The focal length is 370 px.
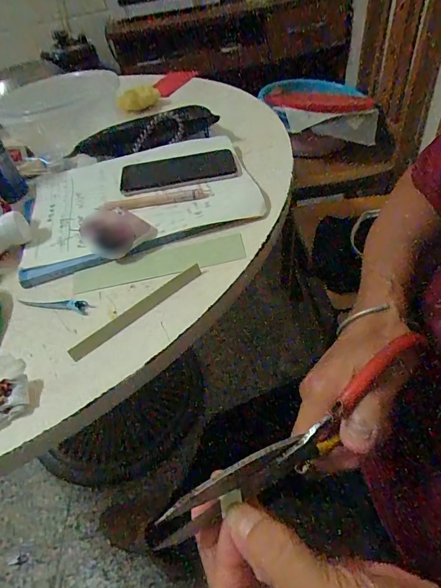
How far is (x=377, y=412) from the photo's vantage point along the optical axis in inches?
8.38

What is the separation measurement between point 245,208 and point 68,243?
0.706 ft

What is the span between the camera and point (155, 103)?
0.752 metres

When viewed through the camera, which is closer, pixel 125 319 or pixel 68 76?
pixel 125 319

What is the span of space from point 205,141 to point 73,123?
0.262 m

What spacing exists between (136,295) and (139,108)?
1.765 ft

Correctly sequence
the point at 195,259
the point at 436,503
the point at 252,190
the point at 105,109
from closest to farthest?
1. the point at 436,503
2. the point at 195,259
3. the point at 252,190
4. the point at 105,109

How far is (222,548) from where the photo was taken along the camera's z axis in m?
0.187

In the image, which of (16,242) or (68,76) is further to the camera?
(68,76)

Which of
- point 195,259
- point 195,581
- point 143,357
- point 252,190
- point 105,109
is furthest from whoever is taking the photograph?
point 195,581

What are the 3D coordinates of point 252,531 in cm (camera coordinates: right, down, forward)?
(1.6, 11.5, 17.8)

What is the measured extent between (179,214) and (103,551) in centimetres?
81.6

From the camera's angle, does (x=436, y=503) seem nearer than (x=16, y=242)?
Yes

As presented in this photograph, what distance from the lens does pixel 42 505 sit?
0.913m

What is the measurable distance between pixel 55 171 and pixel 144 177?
14.9cm

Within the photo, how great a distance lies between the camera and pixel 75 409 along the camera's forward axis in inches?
11.60

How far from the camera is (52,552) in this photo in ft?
2.792

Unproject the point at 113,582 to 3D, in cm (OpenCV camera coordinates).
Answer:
(-23.1, 62.5, 79.4)

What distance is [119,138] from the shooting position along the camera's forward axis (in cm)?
56.3

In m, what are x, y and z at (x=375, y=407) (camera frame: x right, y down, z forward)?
(0.090, 0.066, 0.214)

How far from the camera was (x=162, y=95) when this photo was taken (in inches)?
29.60

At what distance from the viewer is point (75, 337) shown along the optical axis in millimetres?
345

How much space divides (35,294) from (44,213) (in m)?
0.148
